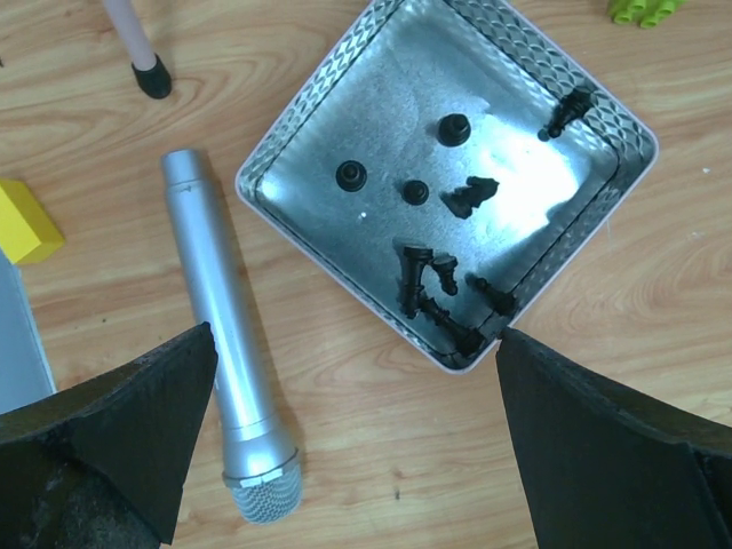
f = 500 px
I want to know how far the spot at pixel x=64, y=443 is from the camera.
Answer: About 72 millimeters
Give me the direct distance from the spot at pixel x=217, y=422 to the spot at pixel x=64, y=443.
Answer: About 282 millimeters
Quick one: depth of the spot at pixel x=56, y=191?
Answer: About 327 millimeters
